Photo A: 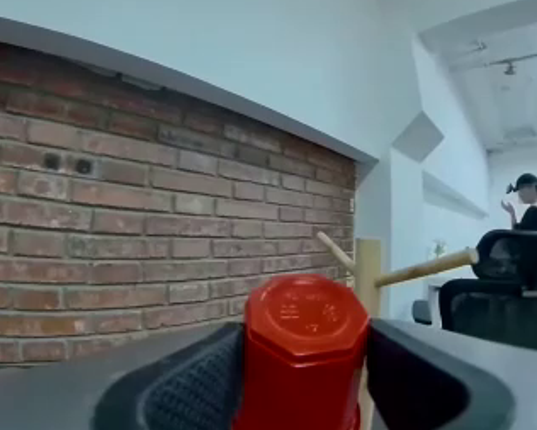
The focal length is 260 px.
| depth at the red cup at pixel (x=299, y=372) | 8.0 cm |
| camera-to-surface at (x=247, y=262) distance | 80.5 cm |
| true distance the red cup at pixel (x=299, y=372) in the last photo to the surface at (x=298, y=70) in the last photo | 85.4 cm |
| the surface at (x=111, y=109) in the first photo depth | 55.4 cm |
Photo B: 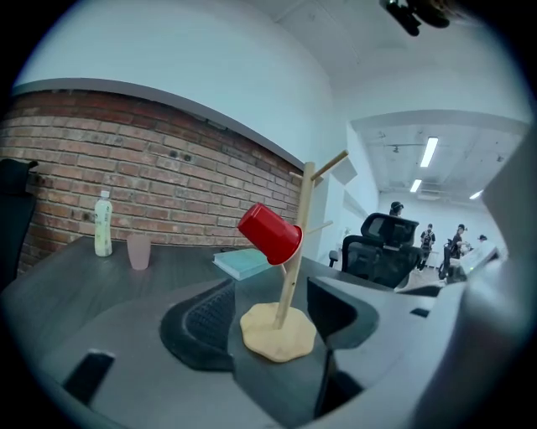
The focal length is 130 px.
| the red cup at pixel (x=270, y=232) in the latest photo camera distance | 16.3 cm |
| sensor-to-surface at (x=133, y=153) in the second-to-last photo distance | 59.5 cm |
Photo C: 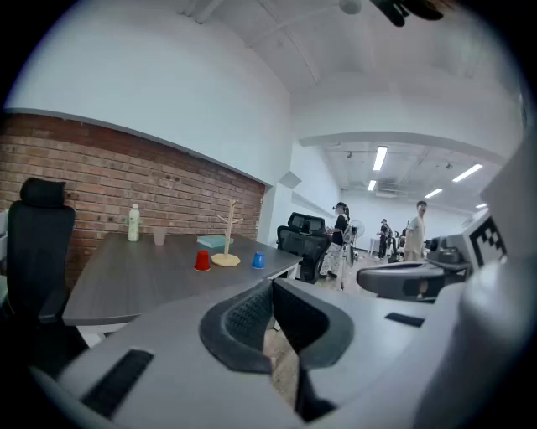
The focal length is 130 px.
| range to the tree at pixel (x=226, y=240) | 65.4 cm |
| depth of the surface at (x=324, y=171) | 334.3 cm |
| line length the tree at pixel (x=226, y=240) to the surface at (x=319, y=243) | 84.1 cm |
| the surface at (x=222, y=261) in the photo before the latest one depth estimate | 45.2 cm |
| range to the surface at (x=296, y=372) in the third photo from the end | 8.0 cm |
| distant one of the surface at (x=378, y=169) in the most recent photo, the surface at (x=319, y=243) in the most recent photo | the surface at (x=378, y=169) in the most recent photo |
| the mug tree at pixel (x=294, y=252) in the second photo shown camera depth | 16.8 cm |
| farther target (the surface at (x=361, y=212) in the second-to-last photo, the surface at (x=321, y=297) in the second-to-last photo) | the surface at (x=361, y=212) in the second-to-last photo |
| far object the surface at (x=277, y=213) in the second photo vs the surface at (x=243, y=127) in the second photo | the surface at (x=277, y=213) in the second photo |
